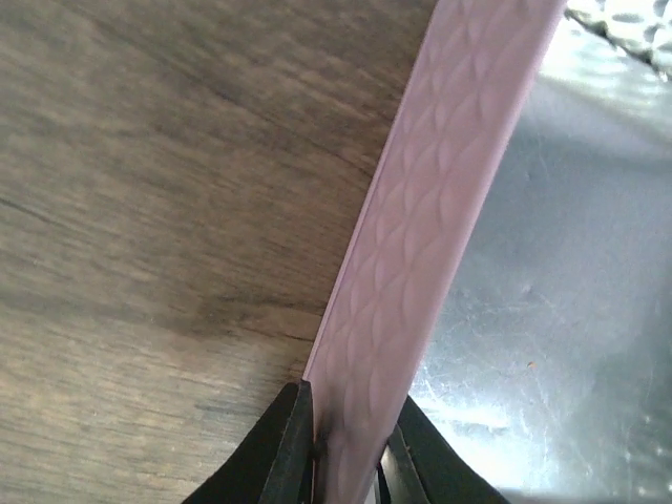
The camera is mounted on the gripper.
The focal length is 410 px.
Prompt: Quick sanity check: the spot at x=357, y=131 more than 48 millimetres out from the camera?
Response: yes

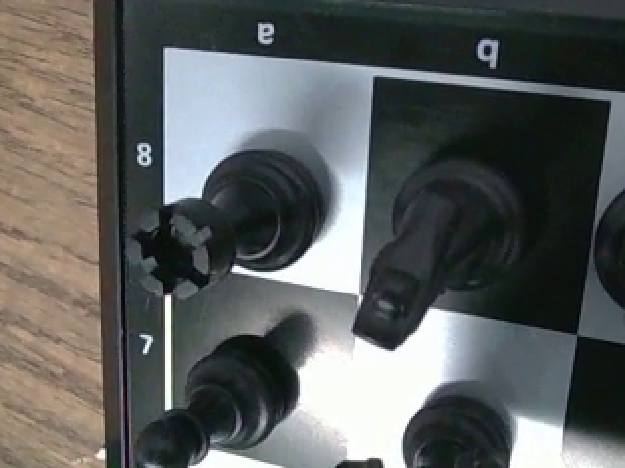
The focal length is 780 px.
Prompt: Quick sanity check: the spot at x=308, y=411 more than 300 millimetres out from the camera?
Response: no

